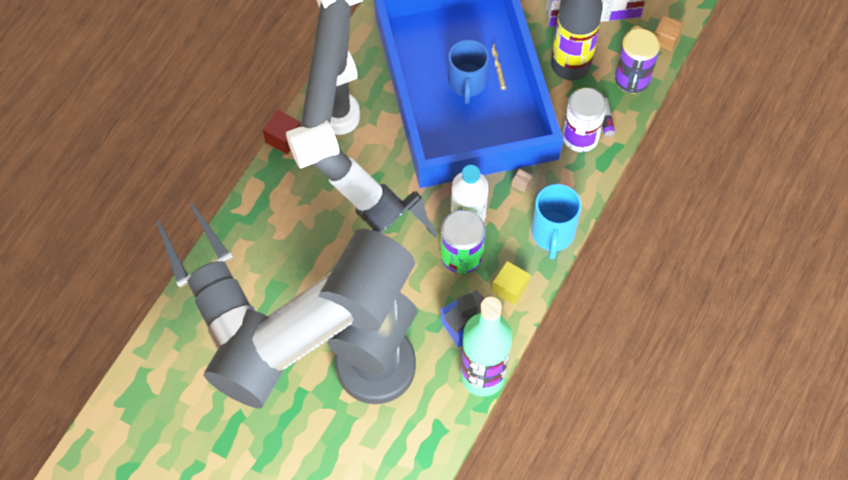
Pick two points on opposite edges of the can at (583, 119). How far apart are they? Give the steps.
Real span ~ 6.3 cm
Edges: (566, 116), (601, 123)
Apparent span = sqrt((601 - 566)**2 + (123 - 116)**2) = 36 px
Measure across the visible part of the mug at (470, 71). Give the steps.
Real span ~ 6.9 cm
Edges: (448, 70), (486, 73)
Apparent span = sqrt((486 - 448)**2 + (73 - 70)**2) = 38 px
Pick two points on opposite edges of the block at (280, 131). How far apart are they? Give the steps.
Real span ~ 6.4 cm
Edges: (272, 146), (289, 116)
Apparent span = sqrt((289 - 272)**2 + (146 - 116)**2) = 34 px
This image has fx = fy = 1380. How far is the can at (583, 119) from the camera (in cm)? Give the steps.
Depth = focal length * real span / apparent span = 1380 * 6.3 / 36 = 241.5 cm
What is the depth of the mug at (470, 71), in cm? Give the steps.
Depth = focal length * real span / apparent span = 1380 * 6.9 / 38 = 250.6 cm
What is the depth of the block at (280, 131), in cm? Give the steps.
Depth = focal length * real span / apparent span = 1380 * 6.4 / 34 = 259.8 cm
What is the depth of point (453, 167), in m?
2.441
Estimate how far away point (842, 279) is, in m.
3.341
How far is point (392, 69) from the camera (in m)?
2.523
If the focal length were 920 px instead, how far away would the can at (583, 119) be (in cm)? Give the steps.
Depth = focal length * real span / apparent span = 920 * 6.3 / 36 = 161.0 cm
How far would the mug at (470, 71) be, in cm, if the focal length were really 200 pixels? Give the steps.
Depth = focal length * real span / apparent span = 200 * 6.9 / 38 = 36.3 cm
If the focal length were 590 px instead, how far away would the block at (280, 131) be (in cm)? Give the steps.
Depth = focal length * real span / apparent span = 590 * 6.4 / 34 = 111.1 cm
